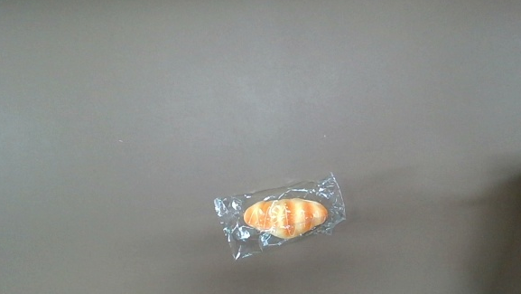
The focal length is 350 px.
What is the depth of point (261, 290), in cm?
58.7
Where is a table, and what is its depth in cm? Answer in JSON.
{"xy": [157, 90], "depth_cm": 55.9}
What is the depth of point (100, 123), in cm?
56.4
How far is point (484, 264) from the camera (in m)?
0.588
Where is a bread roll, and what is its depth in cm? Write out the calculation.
Pixel: (285, 216)
Endpoints: (246, 223), (327, 214)
Span in pixels = √((327 − 246)² + (223 − 214)²) = 81 px
Actual span ≈ 13.0 cm
Distance from the camera = focal length × actual span ÷ span in pixels = 350 × 13.0 ÷ 81 = 56.2 cm
